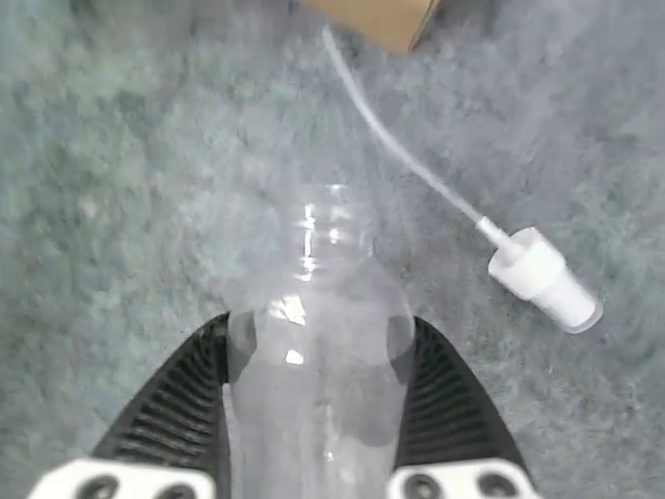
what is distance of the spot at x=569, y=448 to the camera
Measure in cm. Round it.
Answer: roughly 21 cm
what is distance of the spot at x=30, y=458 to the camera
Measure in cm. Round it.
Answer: roughly 21 cm
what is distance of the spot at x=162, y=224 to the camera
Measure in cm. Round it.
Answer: roughly 20 cm
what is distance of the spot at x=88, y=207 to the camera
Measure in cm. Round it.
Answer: roughly 20 cm
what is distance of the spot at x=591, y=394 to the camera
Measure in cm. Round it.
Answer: roughly 20 cm
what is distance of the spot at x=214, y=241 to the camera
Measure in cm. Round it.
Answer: roughly 20 cm
